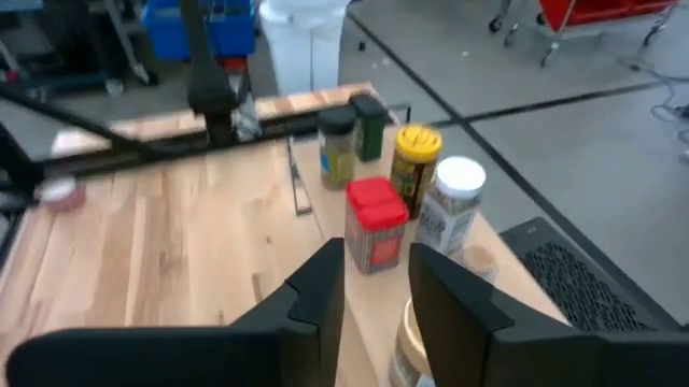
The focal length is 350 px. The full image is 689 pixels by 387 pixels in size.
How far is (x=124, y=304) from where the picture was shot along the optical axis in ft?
1.647

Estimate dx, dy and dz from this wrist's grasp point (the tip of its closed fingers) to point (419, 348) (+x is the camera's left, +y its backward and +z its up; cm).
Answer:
(-3.4, -10.3, -7.4)

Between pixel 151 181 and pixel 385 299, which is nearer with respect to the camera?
pixel 385 299

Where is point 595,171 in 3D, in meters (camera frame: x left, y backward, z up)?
(-1.313, -1.821, 0.132)

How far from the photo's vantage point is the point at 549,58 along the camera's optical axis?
2.746 m

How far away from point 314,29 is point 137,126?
1.274 meters

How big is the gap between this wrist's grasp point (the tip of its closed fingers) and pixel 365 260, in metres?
0.250

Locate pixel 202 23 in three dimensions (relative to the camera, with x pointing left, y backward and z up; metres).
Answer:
(0.264, -0.640, 0.320)

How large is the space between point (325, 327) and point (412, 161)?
0.312 metres

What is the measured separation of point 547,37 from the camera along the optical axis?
2.995m

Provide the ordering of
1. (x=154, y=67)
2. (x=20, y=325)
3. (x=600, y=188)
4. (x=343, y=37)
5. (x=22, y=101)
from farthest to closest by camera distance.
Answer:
1. (x=343, y=37)
2. (x=154, y=67)
3. (x=600, y=188)
4. (x=22, y=101)
5. (x=20, y=325)

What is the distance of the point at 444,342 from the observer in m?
0.078

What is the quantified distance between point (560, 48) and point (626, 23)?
0.448 meters

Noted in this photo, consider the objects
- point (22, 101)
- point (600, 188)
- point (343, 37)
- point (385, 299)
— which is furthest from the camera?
point (343, 37)

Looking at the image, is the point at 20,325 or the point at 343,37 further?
the point at 343,37

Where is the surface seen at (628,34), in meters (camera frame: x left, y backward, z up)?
(-2.574, -3.160, 1.477)

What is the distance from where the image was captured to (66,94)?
7.614 ft

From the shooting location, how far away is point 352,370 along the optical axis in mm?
412

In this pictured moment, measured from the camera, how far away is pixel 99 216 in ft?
2.030

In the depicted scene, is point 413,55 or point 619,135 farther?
point 413,55

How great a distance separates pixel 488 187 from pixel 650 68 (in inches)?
85.29

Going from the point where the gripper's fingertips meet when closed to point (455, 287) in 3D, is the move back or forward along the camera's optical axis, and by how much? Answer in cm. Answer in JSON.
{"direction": "back", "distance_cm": 3.5}

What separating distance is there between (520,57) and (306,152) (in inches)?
115.04

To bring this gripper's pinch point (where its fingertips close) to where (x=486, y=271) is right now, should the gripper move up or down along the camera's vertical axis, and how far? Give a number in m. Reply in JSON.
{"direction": "down", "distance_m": 0.048}

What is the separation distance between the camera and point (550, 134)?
204.7cm

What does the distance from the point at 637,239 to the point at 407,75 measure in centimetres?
171.5

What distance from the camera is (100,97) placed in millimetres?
2299
